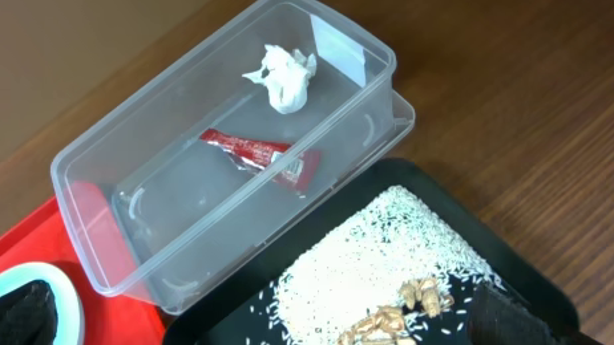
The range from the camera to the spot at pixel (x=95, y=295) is 0.441 metres.
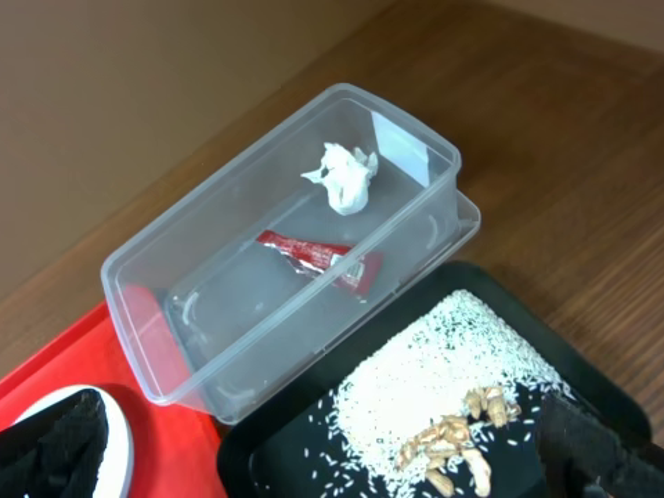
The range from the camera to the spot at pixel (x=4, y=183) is 0.541 metres.
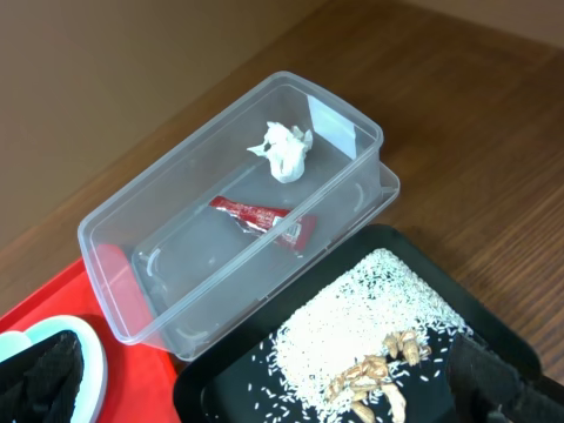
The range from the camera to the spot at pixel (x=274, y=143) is 0.485 metres.
